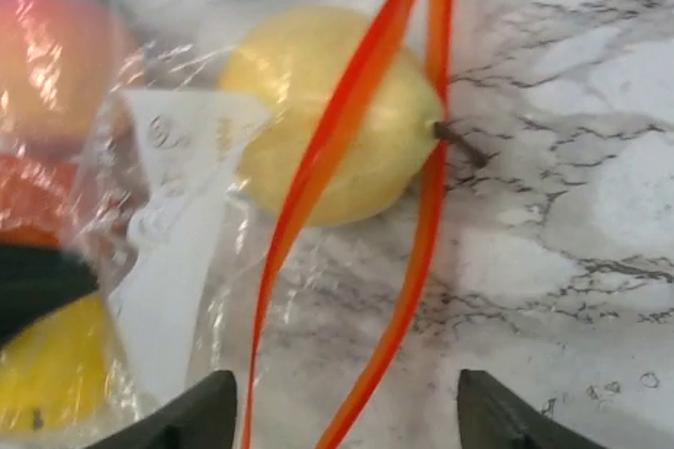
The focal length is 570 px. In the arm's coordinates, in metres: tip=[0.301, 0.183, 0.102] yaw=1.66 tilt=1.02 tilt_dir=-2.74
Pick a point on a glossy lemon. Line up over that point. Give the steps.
Glossy lemon: pixel (42, 382)
Spot straight below the gripper: (449, 368)
Error right in the picture: about -0.163 m
Error up in the picture: about -0.006 m
Picture right, in the arm's axes = (cos(yaw), sin(yaw)) = (cos(1.66), sin(1.66)) = (-0.089, 0.996)
Picture up, in the arm's axes = (-sin(yaw), cos(yaw)) = (-0.996, -0.089)
Move = error right * picture right + error up * picture up = -0.163 * (-0.089, 0.996) + (-0.006) * (-0.996, -0.089) = (0.020, -0.162) m
New position = tip + move = (0.301, 0.183) + (0.020, -0.162) = (0.321, 0.021) m
Distance to move = sqrt(0.020^2 + (-0.162)^2) = 0.163 m
Lined up already (within 0.02 m)? 0.163 >= 0.02, so no
